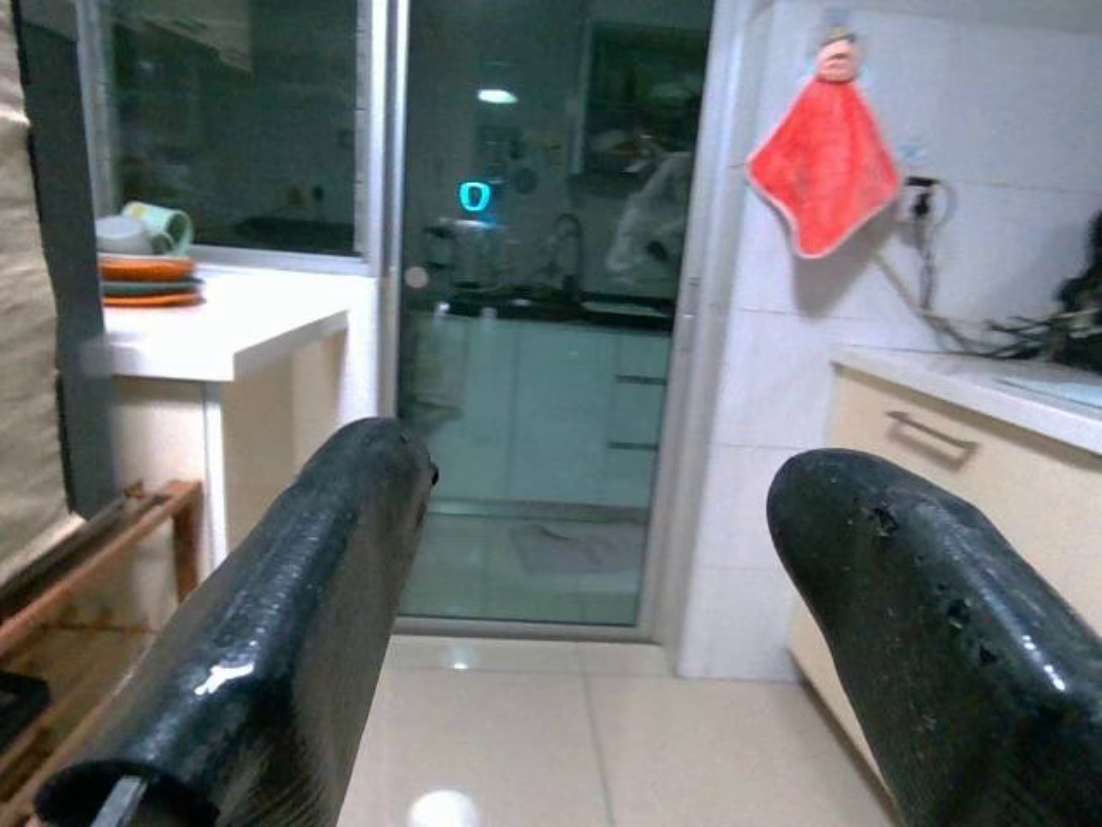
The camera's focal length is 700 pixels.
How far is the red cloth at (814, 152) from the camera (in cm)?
115.3
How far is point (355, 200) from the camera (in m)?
1.21
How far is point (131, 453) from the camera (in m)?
0.79
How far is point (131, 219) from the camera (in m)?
1.04
